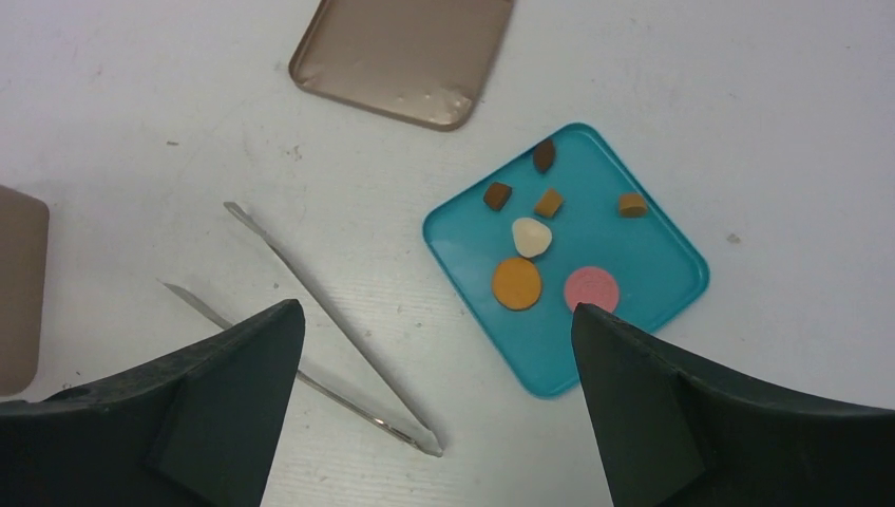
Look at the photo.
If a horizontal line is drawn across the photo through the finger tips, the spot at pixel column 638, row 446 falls below it.
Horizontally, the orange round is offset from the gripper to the right.
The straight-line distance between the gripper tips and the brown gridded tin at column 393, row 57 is 0.37 metres.
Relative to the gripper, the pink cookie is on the right.
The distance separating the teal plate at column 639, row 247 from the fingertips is 0.30 metres.
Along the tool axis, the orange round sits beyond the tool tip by 0.14 metres.
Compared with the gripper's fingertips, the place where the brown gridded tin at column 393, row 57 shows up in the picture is higher.
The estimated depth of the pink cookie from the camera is 0.38 metres.
